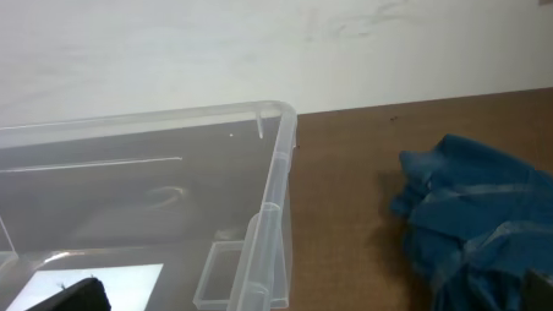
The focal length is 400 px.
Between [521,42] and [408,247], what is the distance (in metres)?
0.436

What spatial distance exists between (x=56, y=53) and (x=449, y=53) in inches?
23.04

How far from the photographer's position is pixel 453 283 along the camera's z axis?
0.249m

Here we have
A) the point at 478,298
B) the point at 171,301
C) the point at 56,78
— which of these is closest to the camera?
the point at 478,298

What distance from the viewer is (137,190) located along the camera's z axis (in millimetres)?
356

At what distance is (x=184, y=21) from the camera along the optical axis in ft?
1.882

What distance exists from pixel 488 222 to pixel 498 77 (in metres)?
0.409

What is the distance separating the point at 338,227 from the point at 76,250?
258 millimetres

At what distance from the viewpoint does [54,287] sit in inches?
14.16

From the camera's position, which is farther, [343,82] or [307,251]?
[343,82]

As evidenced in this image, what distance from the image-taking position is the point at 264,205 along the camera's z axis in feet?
0.659

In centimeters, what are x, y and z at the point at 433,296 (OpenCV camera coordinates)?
(10.6, 9.5, 26.2)

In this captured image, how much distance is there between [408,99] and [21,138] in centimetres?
50.7

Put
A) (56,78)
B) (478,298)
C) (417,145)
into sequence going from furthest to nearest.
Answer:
(56,78), (417,145), (478,298)

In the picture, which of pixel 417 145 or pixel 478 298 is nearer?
pixel 478 298

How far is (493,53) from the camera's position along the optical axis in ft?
1.875

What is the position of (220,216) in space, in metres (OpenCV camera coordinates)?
(-0.049, 0.054, 0.360)

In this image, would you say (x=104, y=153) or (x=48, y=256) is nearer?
(x=104, y=153)

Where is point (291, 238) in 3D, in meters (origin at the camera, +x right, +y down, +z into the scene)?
(0.015, 0.078, 0.378)

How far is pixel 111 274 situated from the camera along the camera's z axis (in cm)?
36.3

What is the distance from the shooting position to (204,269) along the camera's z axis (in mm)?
356

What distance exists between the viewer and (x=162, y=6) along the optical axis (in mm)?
565

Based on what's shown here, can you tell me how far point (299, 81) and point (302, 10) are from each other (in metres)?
0.105
